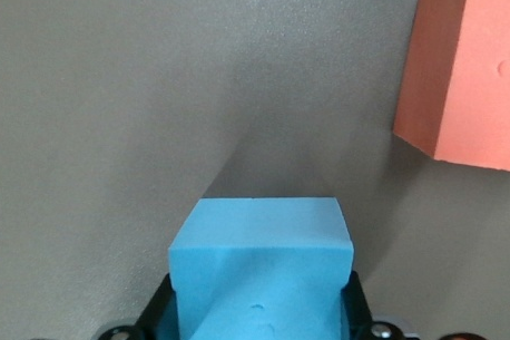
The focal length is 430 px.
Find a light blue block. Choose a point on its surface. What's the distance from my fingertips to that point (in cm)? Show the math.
Where the fingertips would meet: pixel (261, 291), depth ≈ 16.4 cm
Light blue block: pixel (261, 266), depth ≈ 14.1 cm
Ahead = object depth − fingertip depth = 14.1 − 16.4 = -2.3 cm
Right of the fingertips ≈ 0.1 cm
Down from the fingertips ≈ -1.6 cm
Straight-line distance = √(ahead² + right² + down²) = √((-2.3)² + 0.1² + (-1.6)²) = 2.8 cm
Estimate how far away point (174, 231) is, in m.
0.194
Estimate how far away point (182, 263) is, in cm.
14.0
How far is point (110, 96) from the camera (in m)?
0.185
